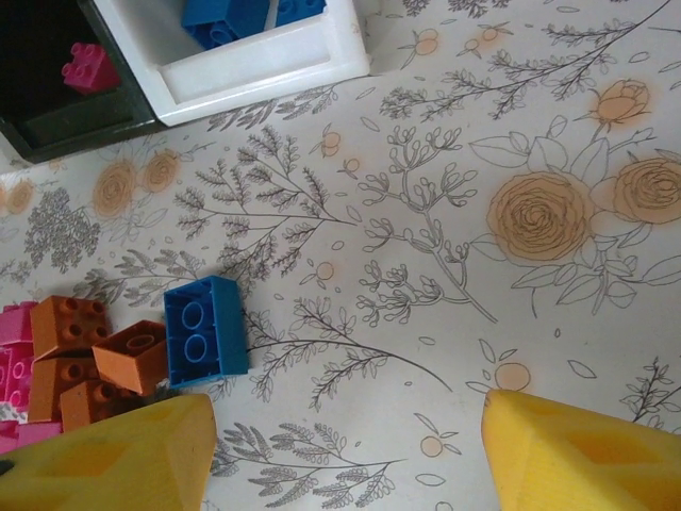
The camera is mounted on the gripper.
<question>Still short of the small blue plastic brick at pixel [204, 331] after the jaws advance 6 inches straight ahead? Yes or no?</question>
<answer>no</answer>
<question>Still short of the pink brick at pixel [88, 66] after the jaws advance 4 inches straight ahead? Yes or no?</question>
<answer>yes</answer>
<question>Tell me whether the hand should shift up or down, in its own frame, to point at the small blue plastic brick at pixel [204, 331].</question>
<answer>down</answer>
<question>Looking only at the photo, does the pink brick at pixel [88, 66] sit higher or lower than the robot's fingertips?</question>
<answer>higher</answer>
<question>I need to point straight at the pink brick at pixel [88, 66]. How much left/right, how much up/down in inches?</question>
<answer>6.9 inches to the left, then 2.7 inches up</answer>
